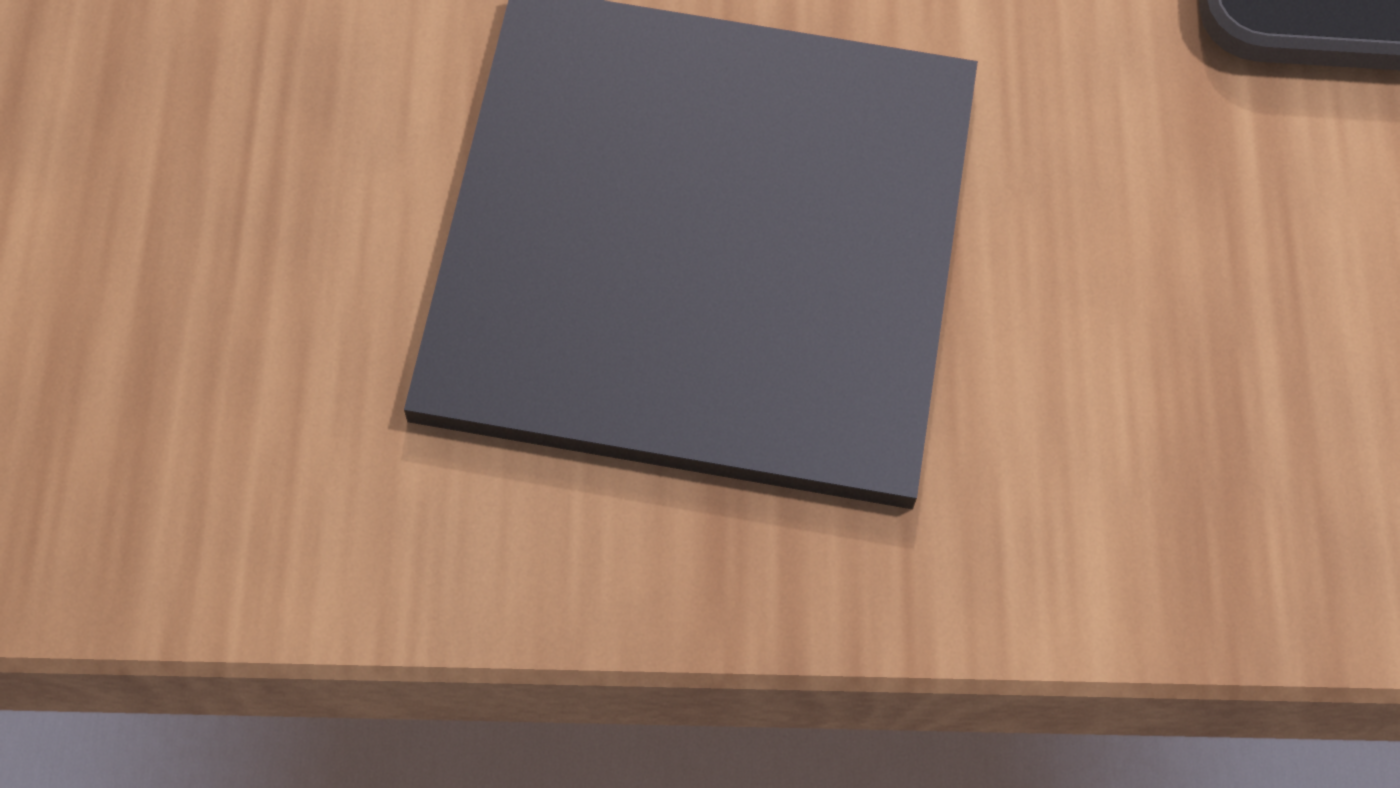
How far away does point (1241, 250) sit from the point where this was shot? 367 mm or so.
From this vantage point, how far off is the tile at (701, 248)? Somewhere near 358 mm.
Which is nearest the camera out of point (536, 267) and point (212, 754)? Looks like point (536, 267).
